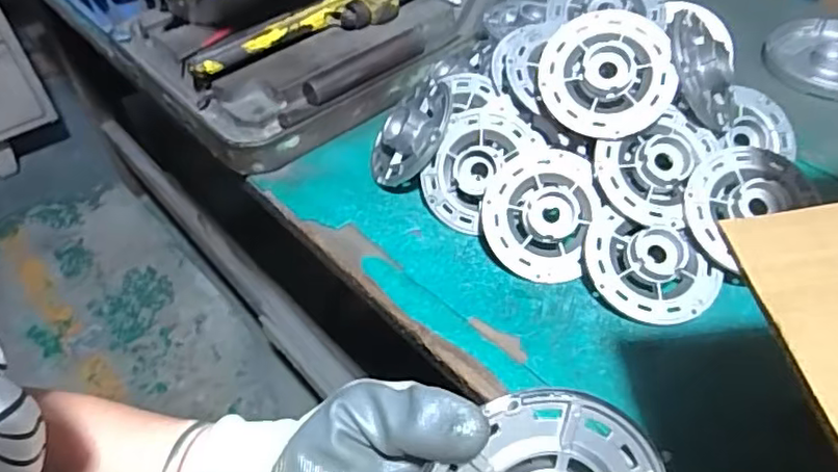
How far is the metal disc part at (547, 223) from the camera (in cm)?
54.2
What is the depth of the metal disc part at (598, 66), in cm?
54.3
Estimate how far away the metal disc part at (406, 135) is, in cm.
61.8
